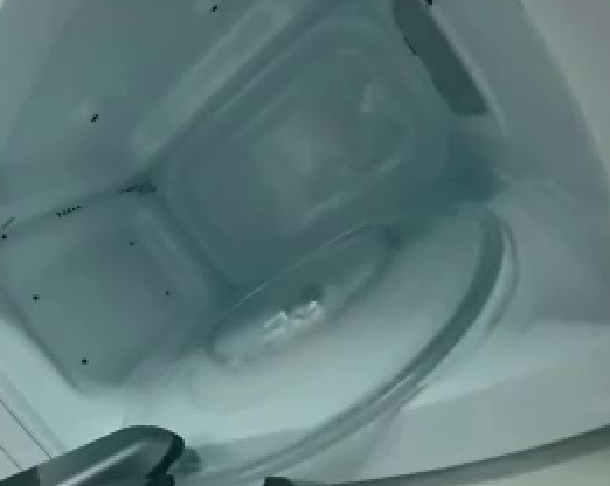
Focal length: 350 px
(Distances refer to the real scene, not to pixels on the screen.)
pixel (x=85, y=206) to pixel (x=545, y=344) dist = 0.333 m.
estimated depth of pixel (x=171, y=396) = 0.206 m.
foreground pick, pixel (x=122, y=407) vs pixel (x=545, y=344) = Pixel (x=545, y=344).
